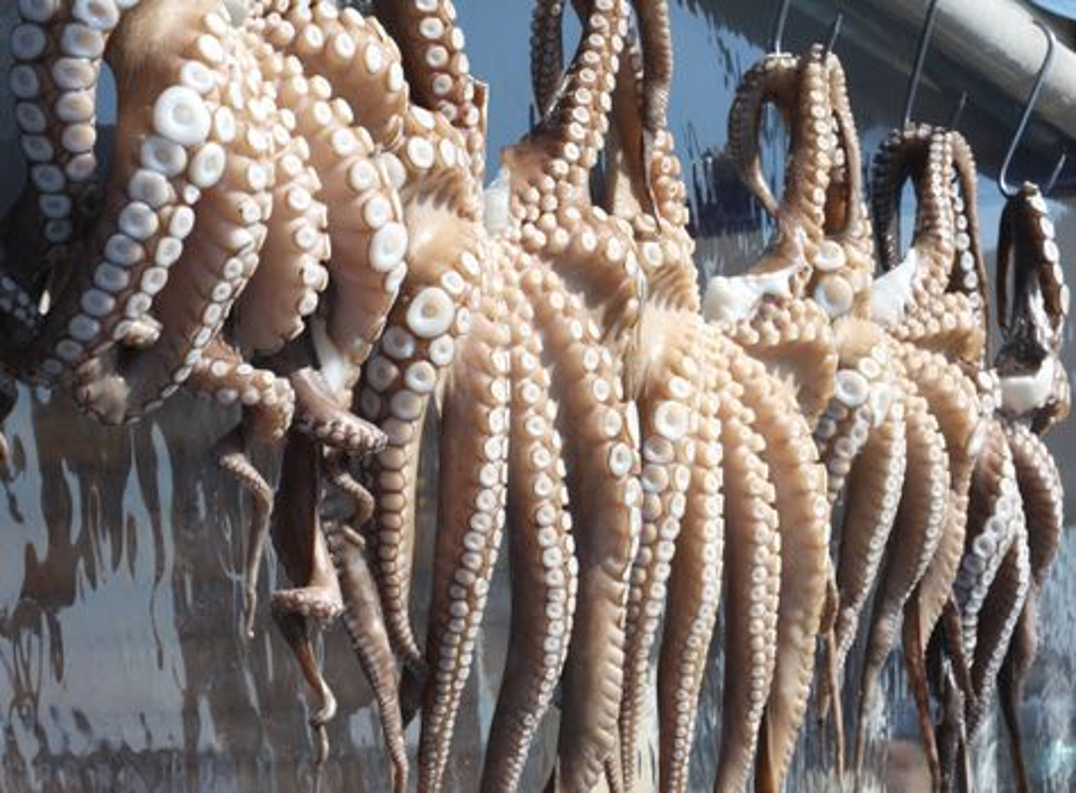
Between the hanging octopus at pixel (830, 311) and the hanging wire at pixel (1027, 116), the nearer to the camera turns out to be the hanging octopus.
